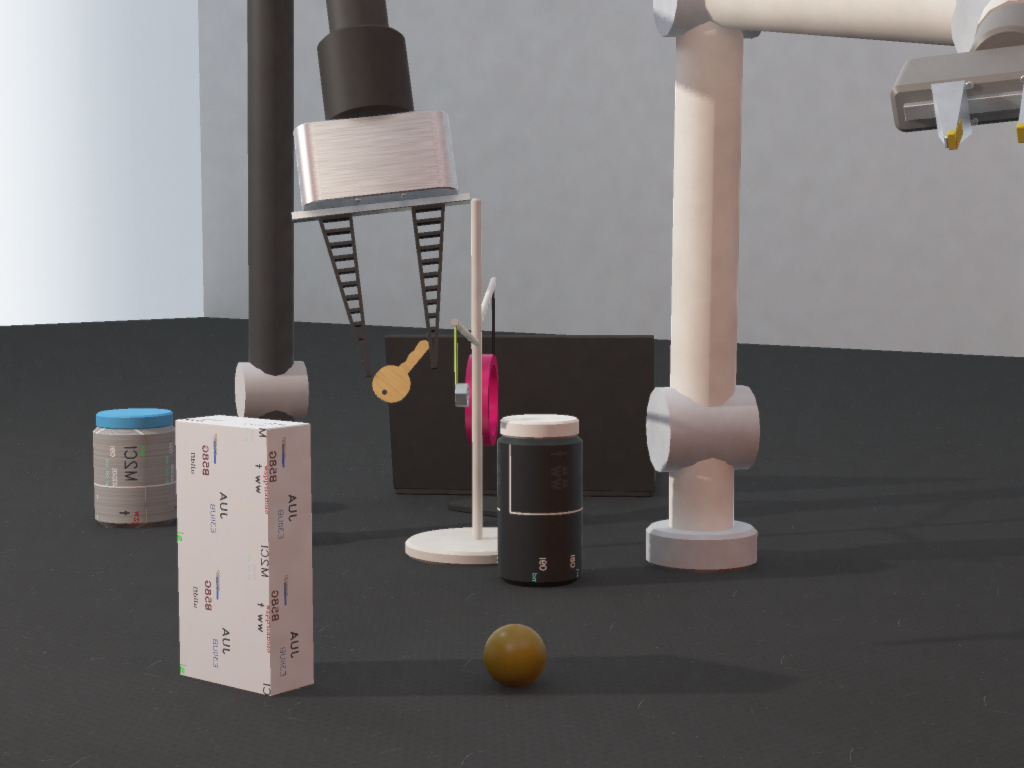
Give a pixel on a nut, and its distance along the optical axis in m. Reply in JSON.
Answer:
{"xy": [462, 395], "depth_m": 1.472}

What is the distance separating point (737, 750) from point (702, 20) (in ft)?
2.413

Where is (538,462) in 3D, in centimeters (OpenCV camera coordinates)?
(2.3, 6.8, 146.9)

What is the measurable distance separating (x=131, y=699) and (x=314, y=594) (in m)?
0.343

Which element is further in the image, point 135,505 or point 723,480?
point 135,505

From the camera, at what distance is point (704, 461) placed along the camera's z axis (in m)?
1.557

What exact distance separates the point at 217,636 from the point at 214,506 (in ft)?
0.295

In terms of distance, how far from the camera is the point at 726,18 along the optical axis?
148.3cm

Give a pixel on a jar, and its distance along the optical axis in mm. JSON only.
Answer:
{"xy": [135, 468], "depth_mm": 1788}

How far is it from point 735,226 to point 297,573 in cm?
59.4

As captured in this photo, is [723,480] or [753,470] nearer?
[723,480]

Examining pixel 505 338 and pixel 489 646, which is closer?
pixel 489 646

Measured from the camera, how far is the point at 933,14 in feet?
4.138

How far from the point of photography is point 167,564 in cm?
159.7

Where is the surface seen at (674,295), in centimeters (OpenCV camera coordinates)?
(15.0, -8.1, 155.9)

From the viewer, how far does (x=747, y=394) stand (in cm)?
156.9

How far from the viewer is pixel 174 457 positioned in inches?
71.78

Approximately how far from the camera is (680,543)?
154.7 cm

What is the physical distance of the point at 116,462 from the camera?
1.788 meters
